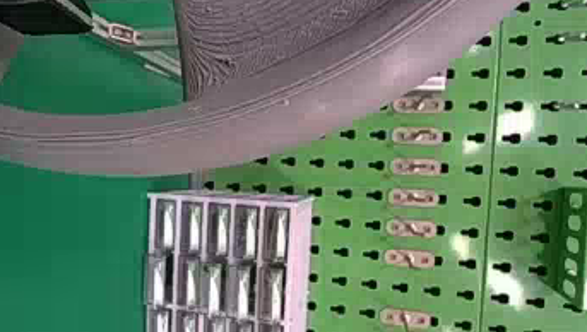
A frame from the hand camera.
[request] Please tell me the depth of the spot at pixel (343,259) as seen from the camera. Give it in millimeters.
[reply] approximately 624 millimeters
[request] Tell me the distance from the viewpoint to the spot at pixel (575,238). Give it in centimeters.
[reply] approximately 51.8 centimeters
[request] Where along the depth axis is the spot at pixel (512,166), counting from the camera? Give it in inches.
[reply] approximately 22.9 inches
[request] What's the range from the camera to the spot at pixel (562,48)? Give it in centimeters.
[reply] approximately 56.9 centimeters
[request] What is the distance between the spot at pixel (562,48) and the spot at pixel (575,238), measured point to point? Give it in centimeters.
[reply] approximately 28.0 centimeters
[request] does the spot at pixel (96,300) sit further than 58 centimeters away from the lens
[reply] nope
